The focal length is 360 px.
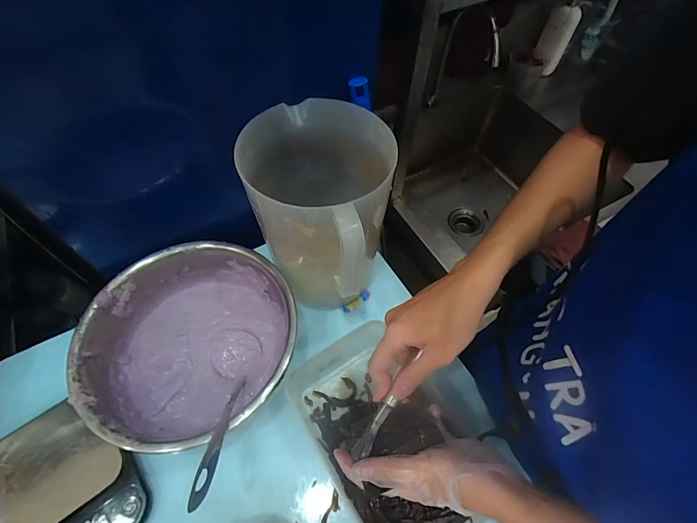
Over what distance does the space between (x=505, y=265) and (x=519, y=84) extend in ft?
3.233

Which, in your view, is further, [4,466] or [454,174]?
[454,174]

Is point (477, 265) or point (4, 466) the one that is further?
point (4, 466)

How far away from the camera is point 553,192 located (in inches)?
13.85

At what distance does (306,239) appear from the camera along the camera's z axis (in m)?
0.511

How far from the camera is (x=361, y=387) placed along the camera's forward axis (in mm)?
511

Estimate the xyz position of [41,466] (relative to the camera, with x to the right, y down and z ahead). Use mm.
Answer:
(-362, 241, 418)

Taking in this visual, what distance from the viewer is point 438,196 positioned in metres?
1.150

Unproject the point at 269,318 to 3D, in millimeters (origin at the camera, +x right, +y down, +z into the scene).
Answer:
(-119, 86, 535)

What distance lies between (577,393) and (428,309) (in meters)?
0.138

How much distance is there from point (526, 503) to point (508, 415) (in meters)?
0.205

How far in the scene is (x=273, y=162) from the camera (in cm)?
47.7

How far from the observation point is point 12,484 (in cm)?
40.5

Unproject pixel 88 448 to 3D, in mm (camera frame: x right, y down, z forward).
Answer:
(-320, 230, 436)

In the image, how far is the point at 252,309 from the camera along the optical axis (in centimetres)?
54.4

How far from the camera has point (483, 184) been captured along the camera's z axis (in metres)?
1.157

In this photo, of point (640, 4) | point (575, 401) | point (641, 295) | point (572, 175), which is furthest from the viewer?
point (640, 4)

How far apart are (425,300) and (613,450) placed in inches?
6.98

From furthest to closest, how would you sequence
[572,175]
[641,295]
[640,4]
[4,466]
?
1. [640,4]
2. [4,466]
3. [572,175]
4. [641,295]

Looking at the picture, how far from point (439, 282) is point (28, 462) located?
1.691 ft

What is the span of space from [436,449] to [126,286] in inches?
17.42

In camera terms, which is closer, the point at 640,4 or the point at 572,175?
the point at 572,175

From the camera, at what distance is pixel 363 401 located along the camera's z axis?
502mm
